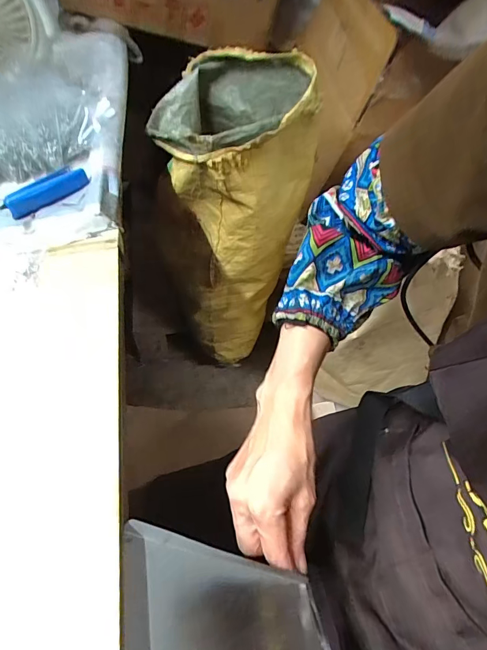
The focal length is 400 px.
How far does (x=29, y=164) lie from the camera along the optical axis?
0.522 metres

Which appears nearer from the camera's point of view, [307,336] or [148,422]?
[307,336]

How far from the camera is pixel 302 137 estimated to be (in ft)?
2.436

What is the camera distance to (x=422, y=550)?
318 millimetres

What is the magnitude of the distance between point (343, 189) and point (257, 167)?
1.204ft

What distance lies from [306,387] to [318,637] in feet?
0.593

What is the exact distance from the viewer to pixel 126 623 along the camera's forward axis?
22.8 centimetres

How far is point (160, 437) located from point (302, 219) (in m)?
0.681

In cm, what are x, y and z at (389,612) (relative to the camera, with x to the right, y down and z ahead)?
(13.4, 26.4, 37.0)

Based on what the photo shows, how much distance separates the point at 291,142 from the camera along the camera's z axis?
0.728 m

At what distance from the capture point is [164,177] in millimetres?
791

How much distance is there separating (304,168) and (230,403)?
0.640 m

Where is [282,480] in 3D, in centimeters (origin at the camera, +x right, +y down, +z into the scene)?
(3.0, 11.8, 30.6)

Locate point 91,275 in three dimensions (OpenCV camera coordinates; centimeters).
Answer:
(-15.2, -5.0, 40.3)

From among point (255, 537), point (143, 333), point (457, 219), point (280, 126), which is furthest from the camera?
point (143, 333)

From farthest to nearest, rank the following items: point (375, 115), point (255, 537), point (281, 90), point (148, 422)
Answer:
point (148, 422)
point (375, 115)
point (281, 90)
point (255, 537)

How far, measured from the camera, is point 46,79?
1.915ft

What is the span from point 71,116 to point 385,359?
30.36 inches

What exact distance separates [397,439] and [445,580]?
12.7 cm

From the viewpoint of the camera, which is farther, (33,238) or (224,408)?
(224,408)

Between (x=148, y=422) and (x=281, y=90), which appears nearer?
(x=281, y=90)

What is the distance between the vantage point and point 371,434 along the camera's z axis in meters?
0.443

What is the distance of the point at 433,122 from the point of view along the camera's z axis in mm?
260
